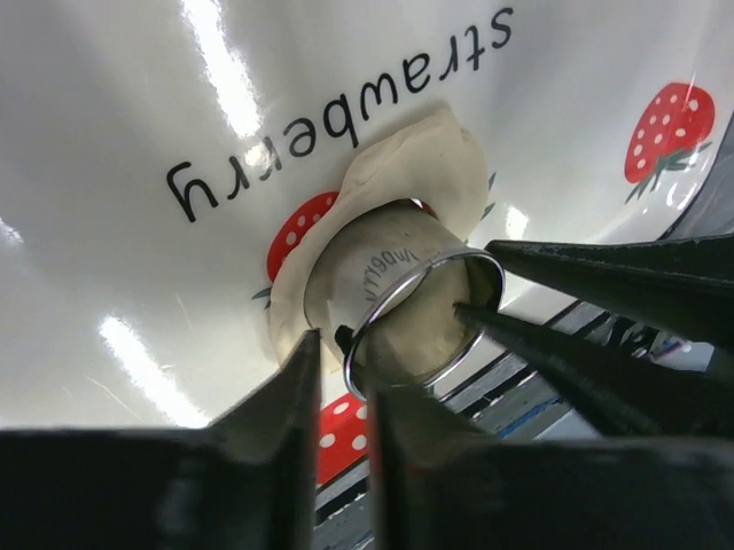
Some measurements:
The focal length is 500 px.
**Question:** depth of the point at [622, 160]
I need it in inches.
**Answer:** 8.9 inches

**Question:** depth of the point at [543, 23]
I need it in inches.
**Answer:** 6.0 inches

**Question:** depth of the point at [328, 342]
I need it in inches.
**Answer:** 6.4 inches

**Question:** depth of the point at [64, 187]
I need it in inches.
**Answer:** 4.1 inches

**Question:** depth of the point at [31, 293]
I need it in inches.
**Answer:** 4.5 inches

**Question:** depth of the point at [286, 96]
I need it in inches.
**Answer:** 4.7 inches

